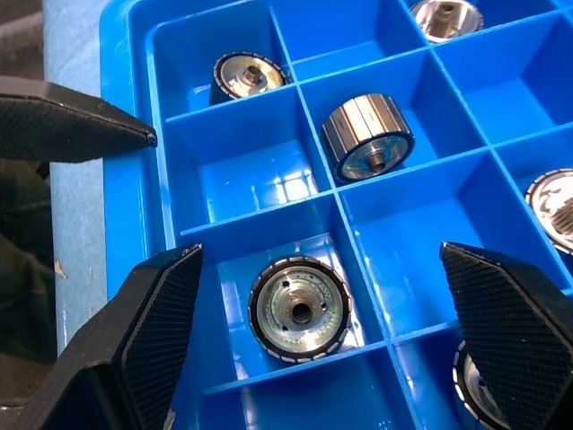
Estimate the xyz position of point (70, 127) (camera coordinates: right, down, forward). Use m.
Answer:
(-0.064, -0.026, 0.104)

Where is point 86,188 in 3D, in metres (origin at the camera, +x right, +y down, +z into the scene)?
(-0.100, -0.013, 0.175)

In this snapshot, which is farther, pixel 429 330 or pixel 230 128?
pixel 230 128

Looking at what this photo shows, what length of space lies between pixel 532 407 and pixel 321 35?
0.168m

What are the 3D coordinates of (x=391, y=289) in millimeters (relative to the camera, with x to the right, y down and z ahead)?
(41, 29, 139)

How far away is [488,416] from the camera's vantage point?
10.3 centimetres

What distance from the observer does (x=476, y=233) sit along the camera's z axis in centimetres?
14.4

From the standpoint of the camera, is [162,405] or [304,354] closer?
[162,405]

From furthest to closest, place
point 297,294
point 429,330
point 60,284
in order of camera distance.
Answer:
point 60,284
point 297,294
point 429,330

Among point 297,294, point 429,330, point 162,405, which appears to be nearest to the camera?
point 162,405

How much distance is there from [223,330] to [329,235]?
55 millimetres

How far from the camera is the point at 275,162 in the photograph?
165 mm

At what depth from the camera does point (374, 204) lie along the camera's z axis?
0.138m

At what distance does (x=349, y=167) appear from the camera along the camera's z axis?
0.142 m

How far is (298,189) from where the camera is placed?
159 mm

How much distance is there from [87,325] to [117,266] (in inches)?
1.71

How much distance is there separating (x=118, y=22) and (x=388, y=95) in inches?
4.42

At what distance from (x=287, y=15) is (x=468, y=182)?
108 mm

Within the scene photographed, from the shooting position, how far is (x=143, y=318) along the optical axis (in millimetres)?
65

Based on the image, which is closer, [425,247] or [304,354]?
[304,354]

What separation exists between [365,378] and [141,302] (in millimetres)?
88

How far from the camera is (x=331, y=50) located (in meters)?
0.185

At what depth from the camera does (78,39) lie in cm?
22.1
